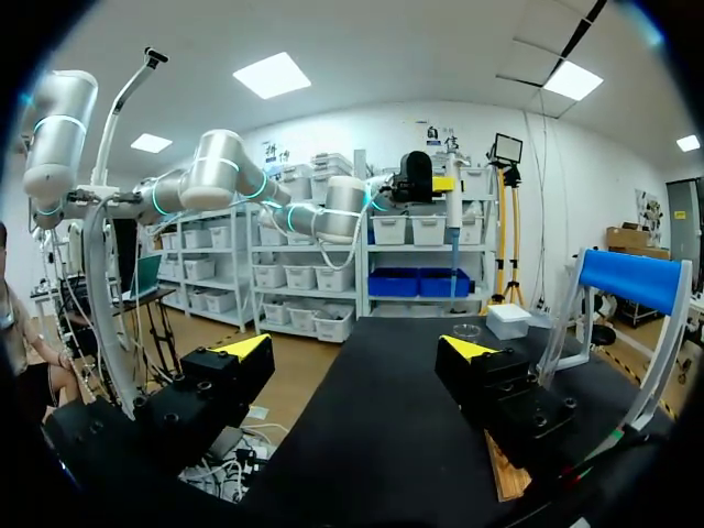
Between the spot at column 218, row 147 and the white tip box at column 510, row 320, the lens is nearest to the spot at column 218, row 147.
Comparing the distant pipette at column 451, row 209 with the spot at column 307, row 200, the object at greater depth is the spot at column 307, row 200.
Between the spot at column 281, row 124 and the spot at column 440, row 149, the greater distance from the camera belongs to the spot at column 281, row 124.
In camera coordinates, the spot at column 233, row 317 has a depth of 2.46 m.
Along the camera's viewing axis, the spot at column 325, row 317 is 2.15 m out.
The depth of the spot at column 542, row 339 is 0.47 m.
